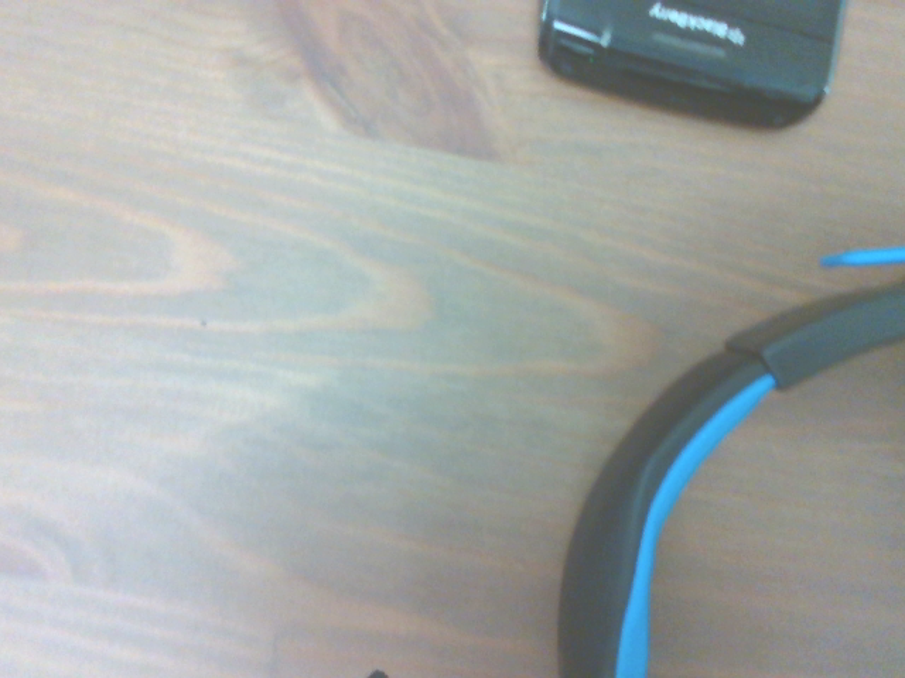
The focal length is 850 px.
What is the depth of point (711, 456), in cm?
17.3
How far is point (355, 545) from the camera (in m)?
0.17
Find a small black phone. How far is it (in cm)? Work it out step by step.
Location: (690, 48)
Edges: (545, 62), (836, 62)
Apparent size = 836 - 545 = 291 px
Physical size ≈ 5.7 cm
Distance = focal length · physical size / apparent size = 850 · 5.7 / 291 = 16.6 cm
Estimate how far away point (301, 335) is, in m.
0.17
